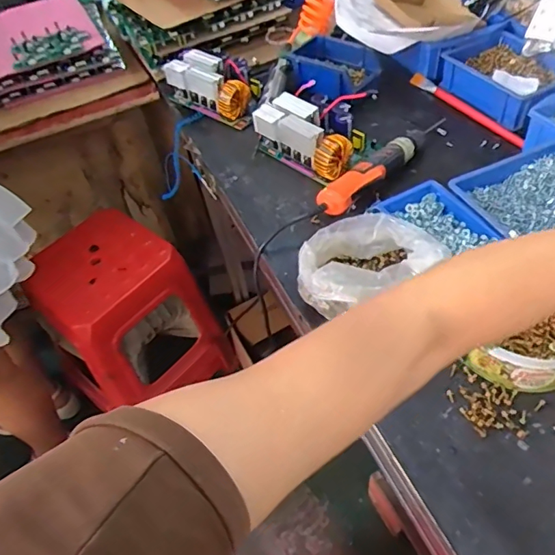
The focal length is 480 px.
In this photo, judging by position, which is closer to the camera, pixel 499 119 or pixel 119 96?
pixel 499 119

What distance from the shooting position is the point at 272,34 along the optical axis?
1.10m

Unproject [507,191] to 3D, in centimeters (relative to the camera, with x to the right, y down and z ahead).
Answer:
(31.5, -11.8, 65.7)

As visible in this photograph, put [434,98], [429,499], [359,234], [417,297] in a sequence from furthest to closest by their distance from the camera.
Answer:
[434,98] → [359,234] → [429,499] → [417,297]

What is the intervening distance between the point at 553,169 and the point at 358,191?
10.45 inches

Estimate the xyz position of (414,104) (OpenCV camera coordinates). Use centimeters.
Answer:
(25.3, -31.9, 88.6)

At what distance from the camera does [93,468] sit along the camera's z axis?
0.704 feet

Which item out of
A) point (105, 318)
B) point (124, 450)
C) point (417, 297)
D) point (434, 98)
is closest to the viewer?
point (124, 450)

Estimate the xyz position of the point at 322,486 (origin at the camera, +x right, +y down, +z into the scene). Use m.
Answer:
(0.109, 0.511, 1.169)

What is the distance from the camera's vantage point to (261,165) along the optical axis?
0.82 m

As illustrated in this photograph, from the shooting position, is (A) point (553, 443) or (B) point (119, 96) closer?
(A) point (553, 443)

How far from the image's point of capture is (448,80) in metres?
0.88

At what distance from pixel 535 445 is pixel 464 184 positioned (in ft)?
1.13

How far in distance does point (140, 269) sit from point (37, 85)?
45.9 centimetres

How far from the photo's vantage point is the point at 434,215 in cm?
65.2

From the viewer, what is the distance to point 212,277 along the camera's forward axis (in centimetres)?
157.0

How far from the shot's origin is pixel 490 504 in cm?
44.2

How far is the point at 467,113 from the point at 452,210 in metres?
0.30

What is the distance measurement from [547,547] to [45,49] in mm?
1210

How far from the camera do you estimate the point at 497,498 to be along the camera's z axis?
444 mm

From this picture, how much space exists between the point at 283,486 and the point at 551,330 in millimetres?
382

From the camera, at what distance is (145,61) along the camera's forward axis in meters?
1.01

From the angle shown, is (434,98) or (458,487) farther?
(434,98)
